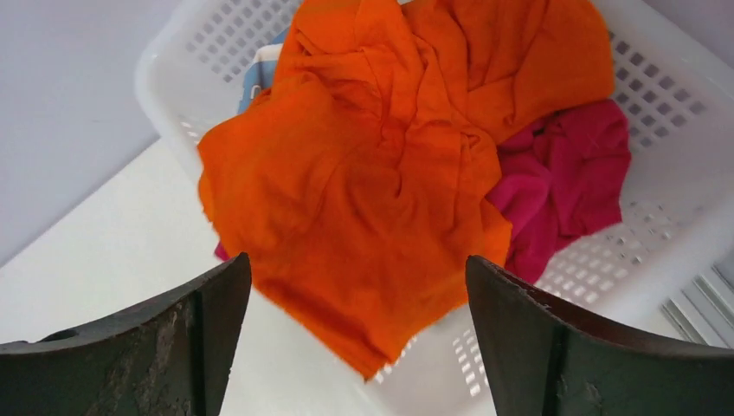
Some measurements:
Estimate the real-world distance between the point at (63, 140) and the point at (548, 81). Use cm. Round it.
41
Estimate the real-world distance between the point at (349, 267) and the point at (501, 43). Use cm. Round it.
16
Estimate the real-world distance between the point at (286, 113) and the point at (116, 205). Use cm. Round it.
30
What distance separates the point at (286, 113) from the camera (cm)? Round it.
23
